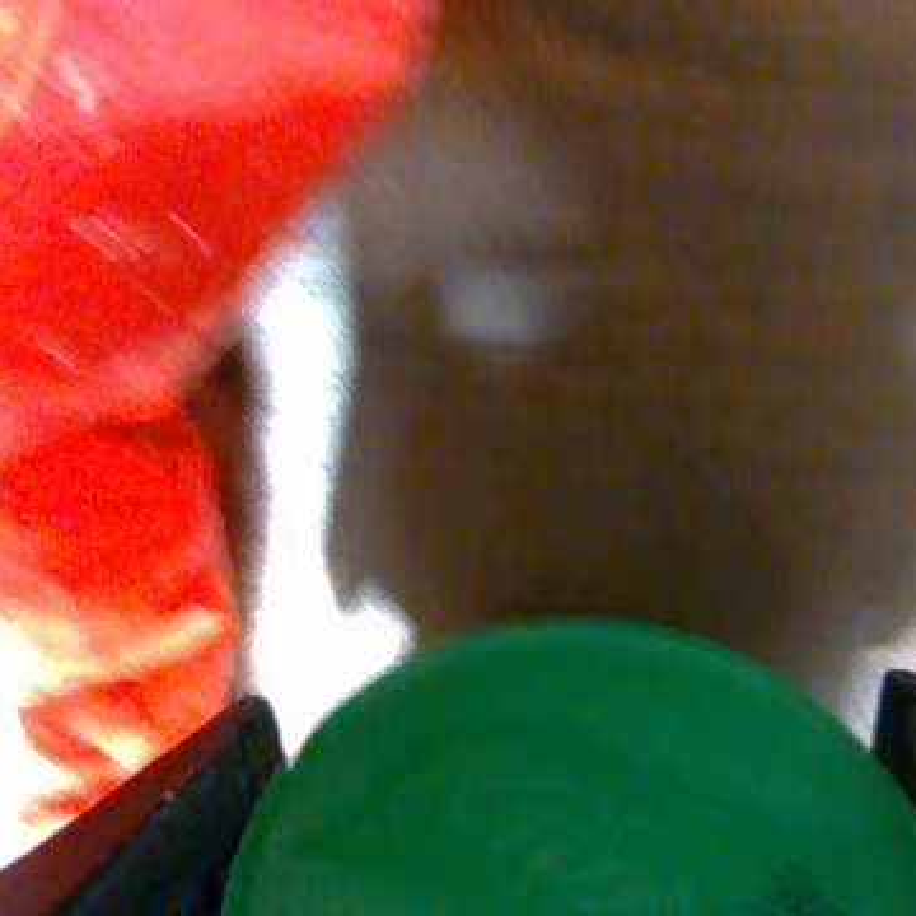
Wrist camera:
Q: How far left/right, up/down and in/out from the fingertips is the red snack bag near (39, 161) (centimeters)? Leave out the unit. Positive means right and up and forward.
A: [-3.1, 6.7, -1.9]
Q: Lateral shift needed to align the end effector with the green lid (centimeters)? Leave out the unit. Positive means right.
A: 0.2
